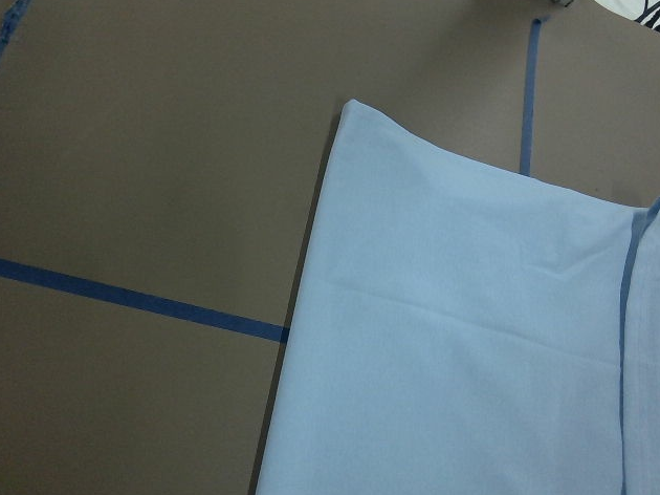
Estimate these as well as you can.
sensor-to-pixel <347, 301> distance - 33 cm.
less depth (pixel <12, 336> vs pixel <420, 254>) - Pixel <12, 336>.
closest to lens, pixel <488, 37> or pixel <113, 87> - Pixel <113, 87>.
